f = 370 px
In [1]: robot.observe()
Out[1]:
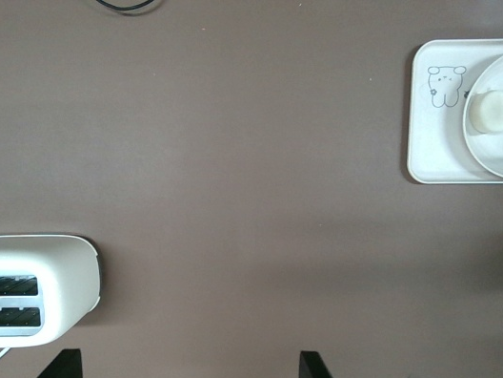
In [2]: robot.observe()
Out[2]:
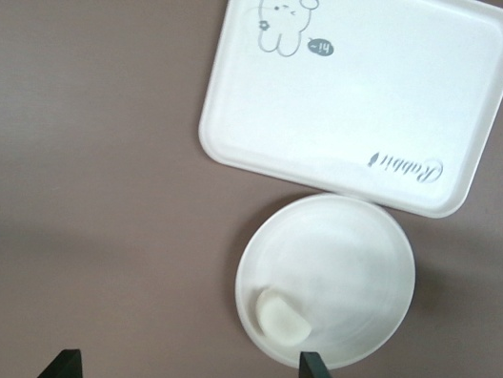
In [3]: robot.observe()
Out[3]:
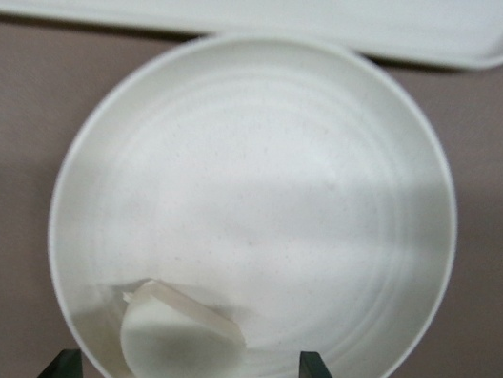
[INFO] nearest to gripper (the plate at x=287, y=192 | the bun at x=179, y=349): the bun
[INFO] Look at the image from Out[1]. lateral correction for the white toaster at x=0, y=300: left
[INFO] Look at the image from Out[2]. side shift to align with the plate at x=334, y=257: 14.8cm to the right
